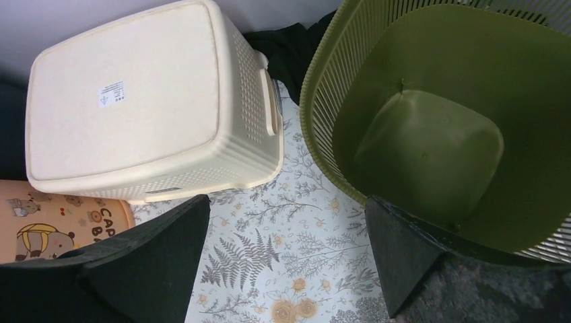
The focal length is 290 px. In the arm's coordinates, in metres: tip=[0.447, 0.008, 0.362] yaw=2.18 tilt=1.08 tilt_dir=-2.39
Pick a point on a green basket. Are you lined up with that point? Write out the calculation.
Green basket: pixel (431, 128)
Going straight down, the gripper lands at: (343, 213)
Error right in the image ≈ 0.146 m
Error up in the image ≈ 0.136 m
Image right, in the arm's axes = (cos(yaw), sin(yaw)) = (cos(2.18), sin(2.18)) = (-0.572, 0.820)
Image up, in the arm's axes = (-sin(yaw), cos(yaw)) = (-0.820, -0.572)
Move = error right × image right + error up × image up = 0.146 × (-0.572, 0.820) + 0.136 × (-0.820, -0.572) = (-0.195, 0.042) m
Goal = tip + move = (0.447, 0.008) + (-0.195, 0.042) = (0.252, 0.050) m
Distance to move = √((-0.195)² + 0.042²) = 0.199 m
Lined up (within 0.02 m)? 0.199 ≥ 0.02, so no
